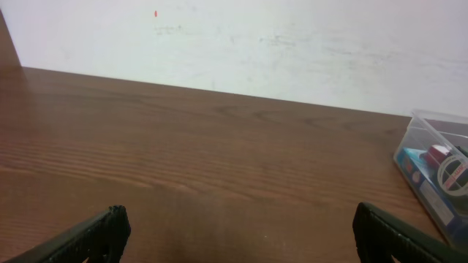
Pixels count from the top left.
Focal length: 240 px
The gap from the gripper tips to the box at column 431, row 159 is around three hundred ninety-five millimetres.
